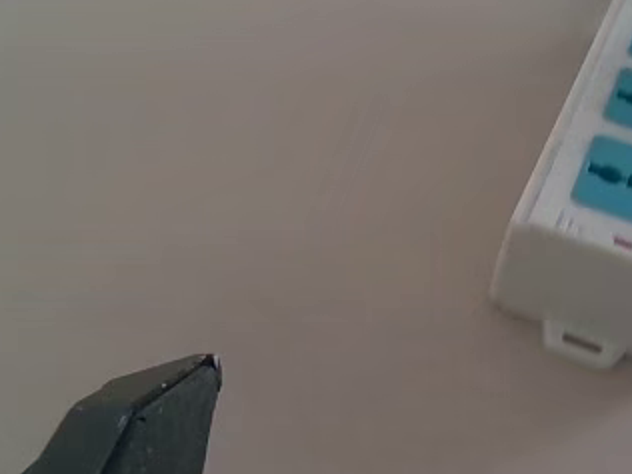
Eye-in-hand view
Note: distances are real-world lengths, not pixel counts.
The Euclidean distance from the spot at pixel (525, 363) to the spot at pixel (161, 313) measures 10.1 cm.
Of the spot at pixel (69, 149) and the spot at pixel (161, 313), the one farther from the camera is the spot at pixel (69, 149).
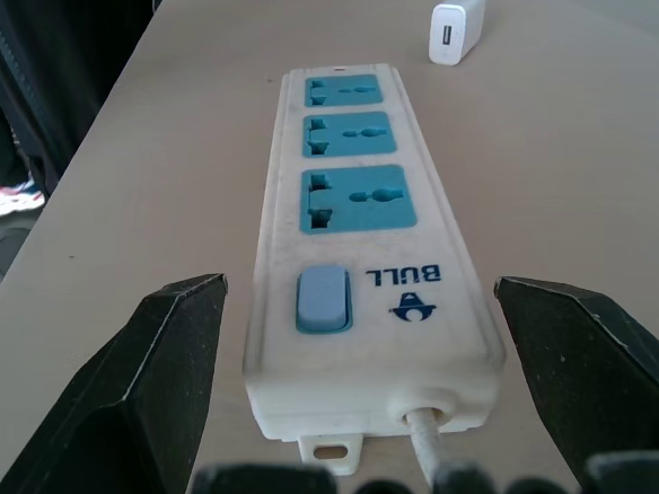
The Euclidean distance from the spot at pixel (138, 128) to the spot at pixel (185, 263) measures 11.9 cm.
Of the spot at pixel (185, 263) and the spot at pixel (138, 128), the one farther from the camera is the spot at pixel (138, 128).
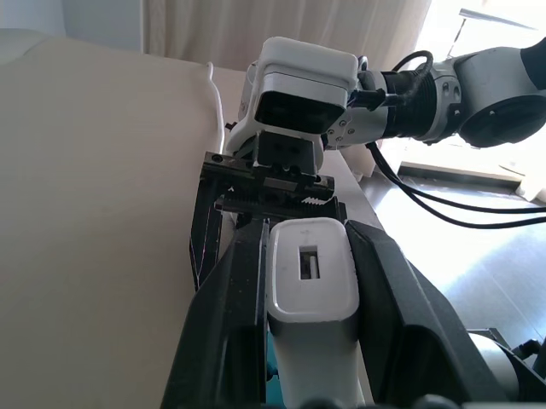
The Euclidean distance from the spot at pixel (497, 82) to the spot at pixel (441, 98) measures 3.9 cm.
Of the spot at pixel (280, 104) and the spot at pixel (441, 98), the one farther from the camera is the spot at pixel (441, 98).
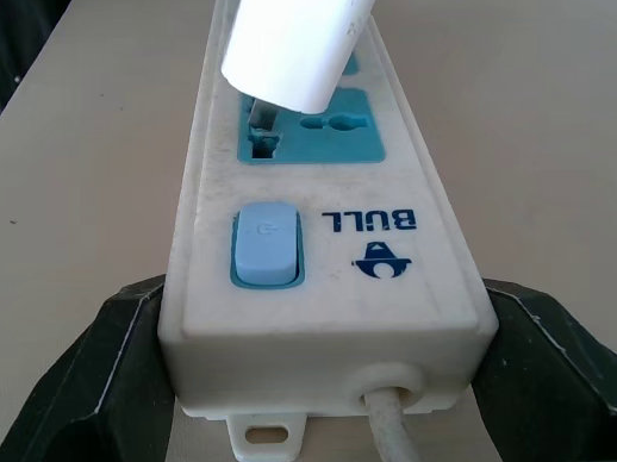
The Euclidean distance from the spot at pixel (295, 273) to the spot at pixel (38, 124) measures 14.8 cm.
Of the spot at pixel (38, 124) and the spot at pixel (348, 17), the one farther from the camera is the spot at pixel (38, 124).
